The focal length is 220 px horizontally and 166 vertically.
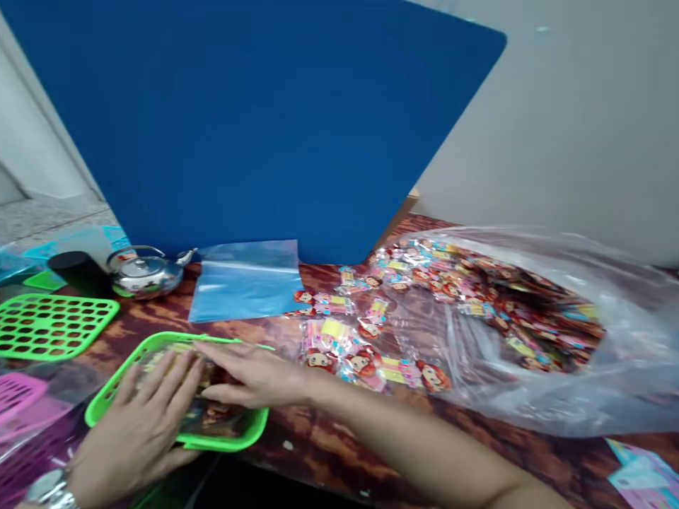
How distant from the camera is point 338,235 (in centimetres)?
65.5

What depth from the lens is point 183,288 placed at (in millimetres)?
473

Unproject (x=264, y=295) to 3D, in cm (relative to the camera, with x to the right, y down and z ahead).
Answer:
(-18.3, 13.0, 51.4)

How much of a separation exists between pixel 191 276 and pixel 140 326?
0.17m

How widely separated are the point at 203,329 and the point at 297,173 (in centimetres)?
58.3

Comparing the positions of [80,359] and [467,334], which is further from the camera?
[467,334]

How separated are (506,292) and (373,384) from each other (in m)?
0.54

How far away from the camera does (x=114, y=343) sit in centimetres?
34.1

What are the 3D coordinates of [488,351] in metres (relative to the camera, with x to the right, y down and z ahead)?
(0.314, 0.280, 0.544)

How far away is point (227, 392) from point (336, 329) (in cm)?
27.3

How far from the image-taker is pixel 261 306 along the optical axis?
484mm

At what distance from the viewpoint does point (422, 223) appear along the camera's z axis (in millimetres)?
1146

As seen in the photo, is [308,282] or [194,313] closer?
[194,313]

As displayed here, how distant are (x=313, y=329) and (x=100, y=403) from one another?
0.33 meters

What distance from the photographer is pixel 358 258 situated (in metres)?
0.68

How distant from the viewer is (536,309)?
0.69m

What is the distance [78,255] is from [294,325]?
44.4 cm

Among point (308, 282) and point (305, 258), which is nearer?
point (308, 282)

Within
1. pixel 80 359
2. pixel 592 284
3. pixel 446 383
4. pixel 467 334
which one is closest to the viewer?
pixel 80 359

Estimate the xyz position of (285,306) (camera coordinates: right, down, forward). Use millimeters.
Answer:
(-126, 161, 500)

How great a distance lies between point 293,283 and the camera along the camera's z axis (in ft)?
1.88

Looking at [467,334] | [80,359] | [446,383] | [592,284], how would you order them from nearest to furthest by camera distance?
[80,359] → [446,383] → [467,334] → [592,284]

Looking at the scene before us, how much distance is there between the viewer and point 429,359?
50.3 centimetres
